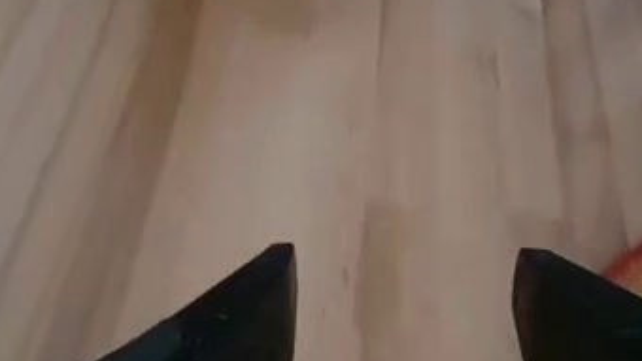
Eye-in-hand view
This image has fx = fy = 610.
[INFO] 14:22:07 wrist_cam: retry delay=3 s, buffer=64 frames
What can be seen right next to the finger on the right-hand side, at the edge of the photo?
Part of a reddish object
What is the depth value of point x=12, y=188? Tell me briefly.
About 28.4cm from the camera.
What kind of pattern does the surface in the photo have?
It has a wood grain pattern with lighter and darker strips.
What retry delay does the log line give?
3 s
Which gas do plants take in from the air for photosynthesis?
Carbon dioxide
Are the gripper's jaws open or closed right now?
The gripper is open, with a wide gap between its jaws.
